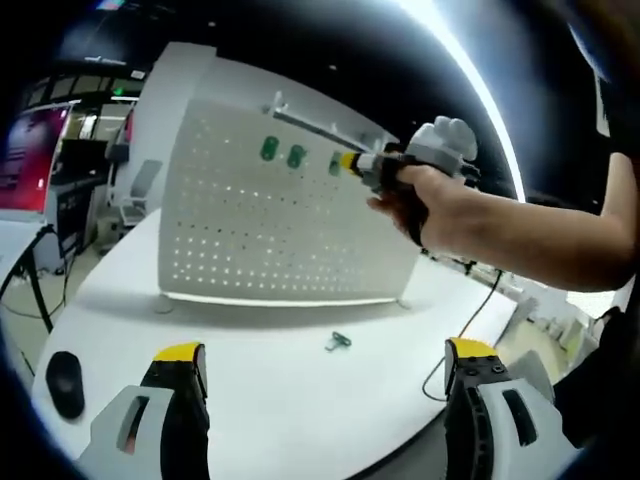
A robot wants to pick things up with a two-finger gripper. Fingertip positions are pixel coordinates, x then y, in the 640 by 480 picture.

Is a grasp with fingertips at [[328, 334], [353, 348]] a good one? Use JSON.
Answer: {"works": true}

